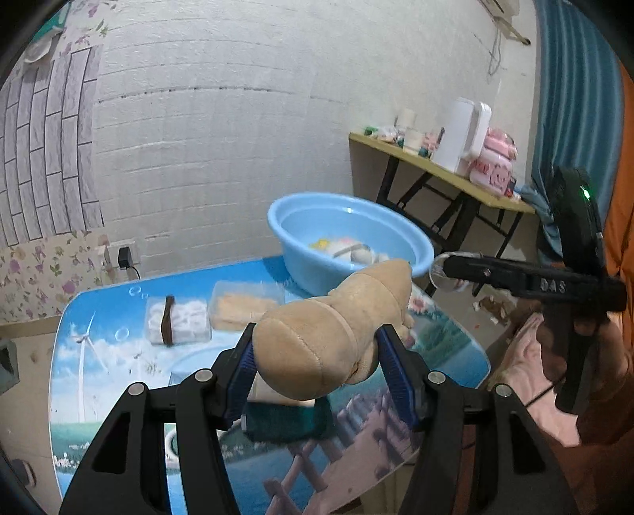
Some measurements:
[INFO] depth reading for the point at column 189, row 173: 63 centimetres
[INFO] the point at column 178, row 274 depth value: 33 centimetres
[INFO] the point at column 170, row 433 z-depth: 15 centimetres
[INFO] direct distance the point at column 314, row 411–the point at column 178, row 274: 27 centimetres
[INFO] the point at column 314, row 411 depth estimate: 20 centimetres
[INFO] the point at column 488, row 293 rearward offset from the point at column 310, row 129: 69 centimetres
